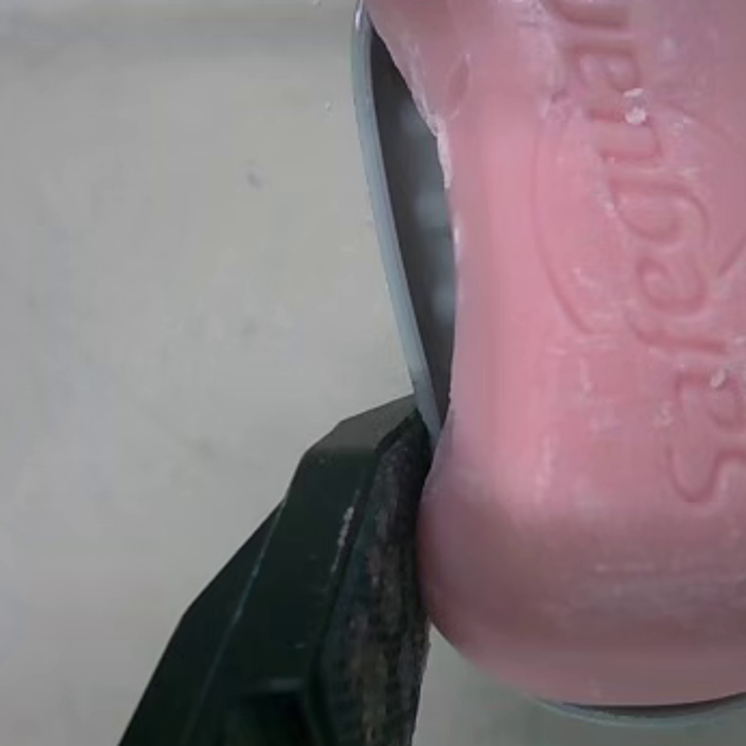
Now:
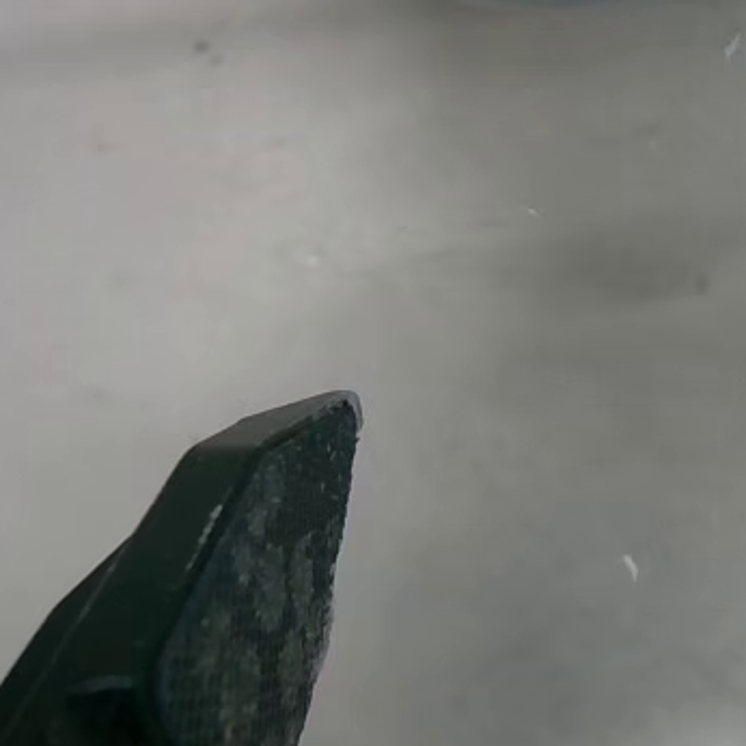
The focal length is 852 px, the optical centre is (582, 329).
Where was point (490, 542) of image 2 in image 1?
hidden
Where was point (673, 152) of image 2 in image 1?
out of view
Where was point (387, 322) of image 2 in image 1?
hidden
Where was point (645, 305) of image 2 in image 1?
out of view
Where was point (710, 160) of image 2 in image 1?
out of view
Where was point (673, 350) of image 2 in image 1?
out of view
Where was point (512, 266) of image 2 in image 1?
hidden
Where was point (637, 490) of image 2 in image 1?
out of view
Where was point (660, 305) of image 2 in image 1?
out of view
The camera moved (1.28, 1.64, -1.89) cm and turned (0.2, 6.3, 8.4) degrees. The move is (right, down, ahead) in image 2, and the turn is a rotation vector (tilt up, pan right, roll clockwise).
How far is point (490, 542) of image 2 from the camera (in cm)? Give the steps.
In image 1: hidden, so can't triangulate
Estimated depth ≈ 13.0 cm
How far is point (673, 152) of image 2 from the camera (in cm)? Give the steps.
In image 1: out of view, so can't triangulate
Estimated depth ≈ 14.0 cm
